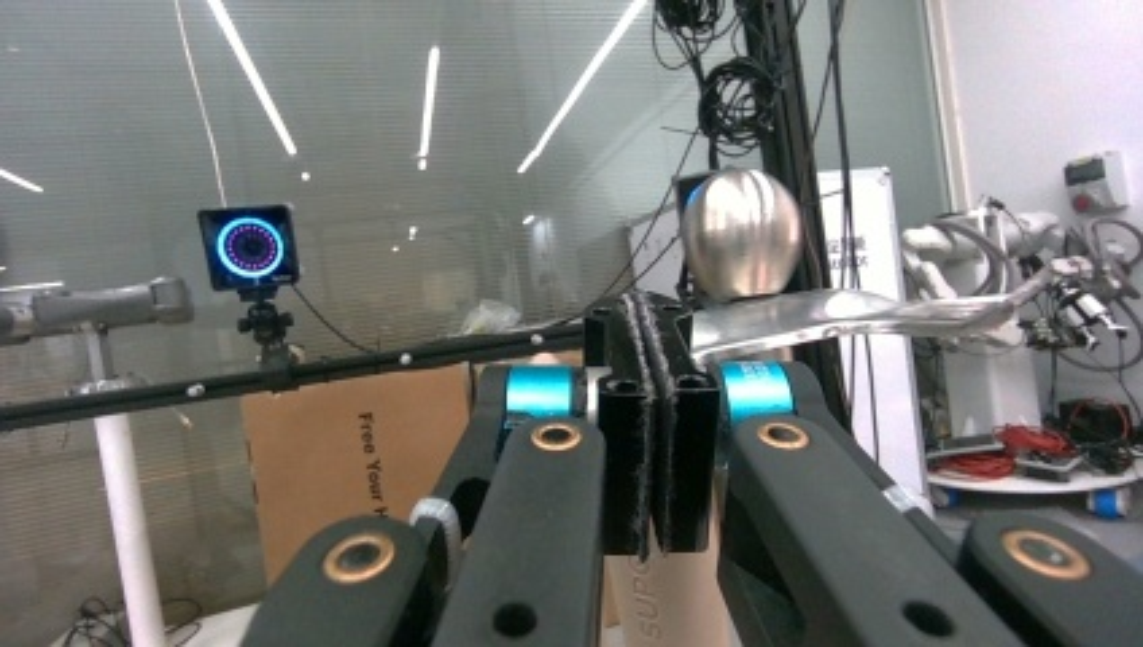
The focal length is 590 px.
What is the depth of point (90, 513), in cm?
220.2
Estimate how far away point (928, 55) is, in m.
3.198
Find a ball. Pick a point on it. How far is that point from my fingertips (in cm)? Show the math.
Where the fingertips would meet: at (618, 356), depth ≈ 11.2 cm
Ball: at (739, 233), depth ≈ 15.4 cm
Forward = object depth - fingertip depth = 15.4 - 11.2 = 4.2 cm
Right of the fingertips ≈ 3.5 cm
Down from the fingertips ≈ -3.0 cm
Total distance = √(forward² + right² + down²) = √(4.2² + 3.5² + (-3.0)²) = 6.2 cm
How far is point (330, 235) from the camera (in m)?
2.606
